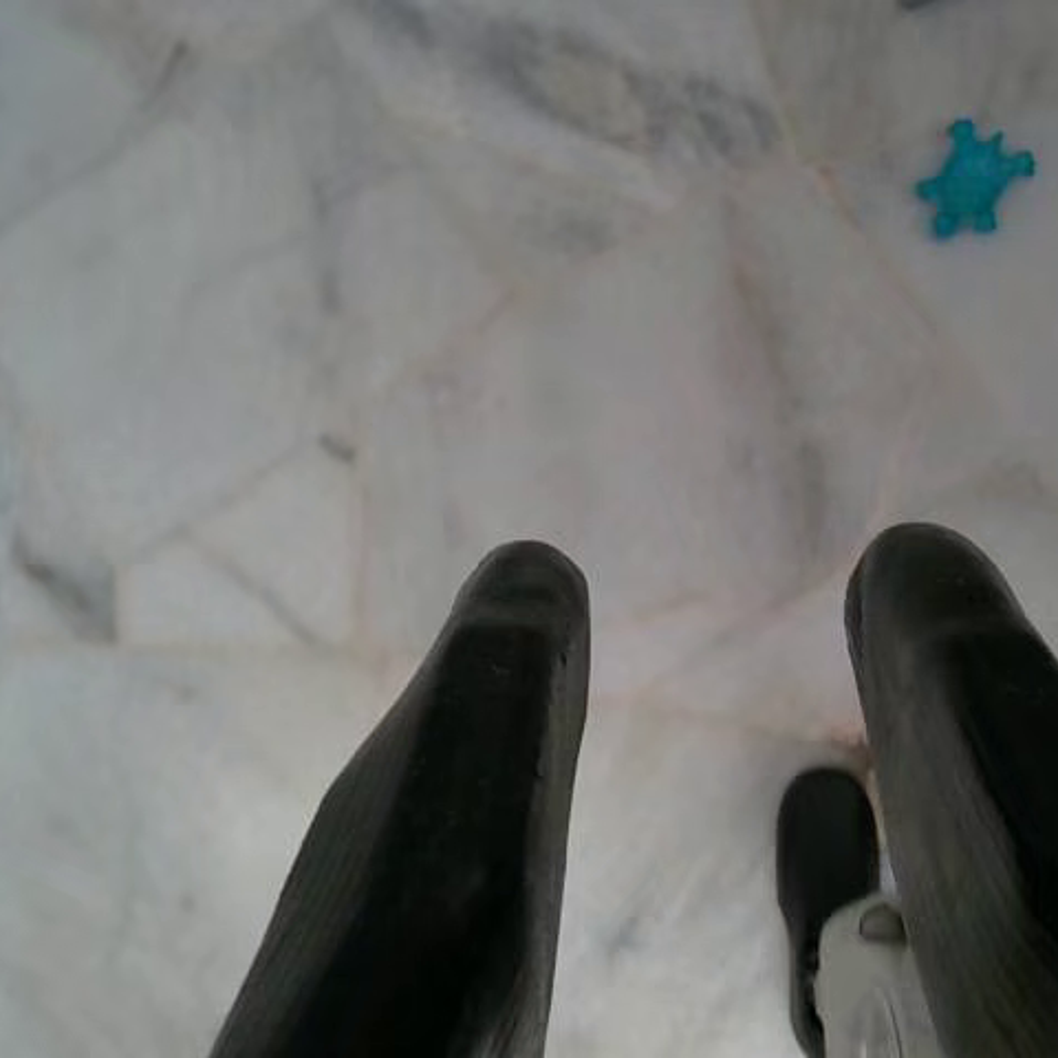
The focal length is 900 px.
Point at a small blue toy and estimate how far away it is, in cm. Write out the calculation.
Pixel: (975, 175)
Endpoints: (937, 234), (1001, 134)
Size in the image = sqrt((1001 - 937)^2 + (234 - 134)^2) = 119 px
True size: about 8.8 cm
Depth = focal length * true size / size in the image = 900 * 8.8 / 119 = 66.6 cm
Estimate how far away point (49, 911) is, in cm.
66.5
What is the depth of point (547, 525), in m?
0.676
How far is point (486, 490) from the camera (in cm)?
68.3
